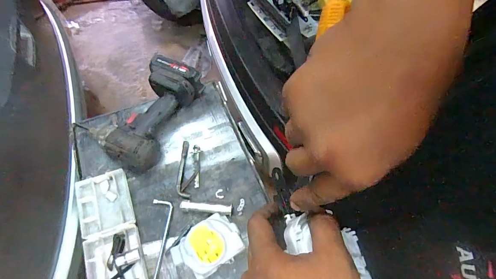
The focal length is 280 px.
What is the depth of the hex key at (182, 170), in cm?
55.3
